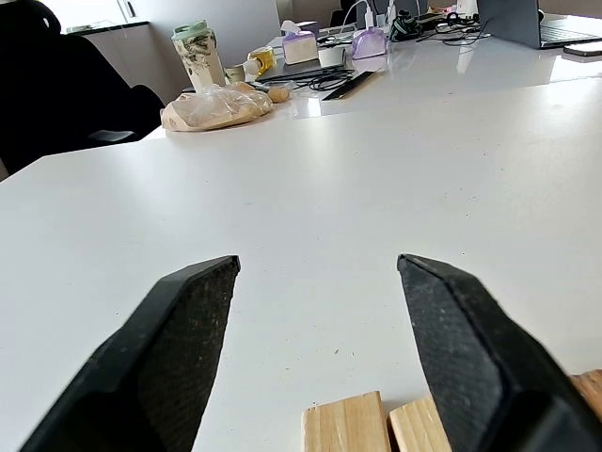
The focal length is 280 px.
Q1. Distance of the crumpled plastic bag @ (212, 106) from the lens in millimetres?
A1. In this image, the depth of the crumpled plastic bag @ (212, 106) is roughly 581 mm.

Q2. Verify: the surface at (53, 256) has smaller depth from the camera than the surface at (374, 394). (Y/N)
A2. N

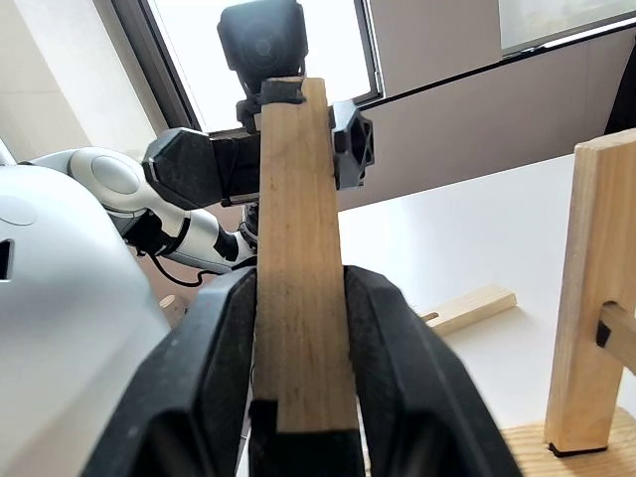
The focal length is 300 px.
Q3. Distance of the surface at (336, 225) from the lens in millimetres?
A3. In this image, the depth of the surface at (336, 225) is roughly 110 mm.

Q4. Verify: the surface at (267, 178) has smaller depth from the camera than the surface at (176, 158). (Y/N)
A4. Y

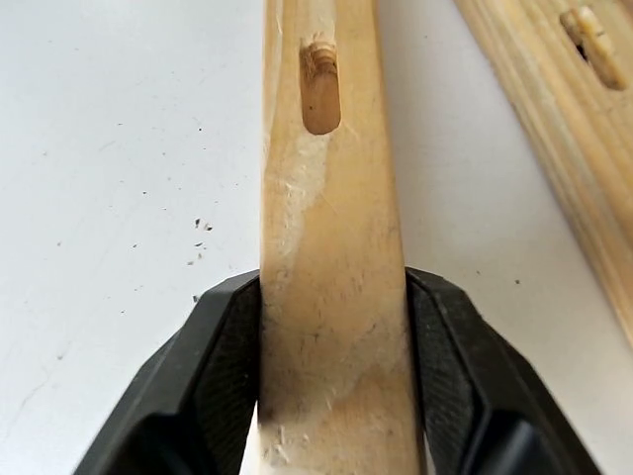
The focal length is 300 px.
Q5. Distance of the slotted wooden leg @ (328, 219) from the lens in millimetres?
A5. In this image, the depth of the slotted wooden leg @ (328, 219) is roughly 84 mm.

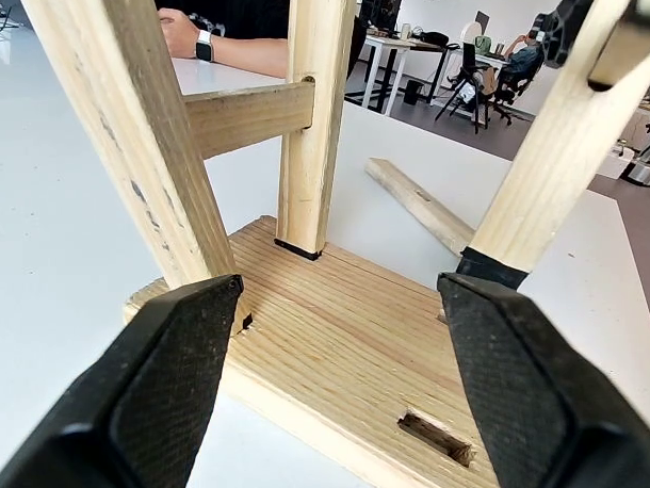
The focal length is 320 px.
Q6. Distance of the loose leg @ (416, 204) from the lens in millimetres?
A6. In this image, the depth of the loose leg @ (416, 204) is roughly 393 mm.

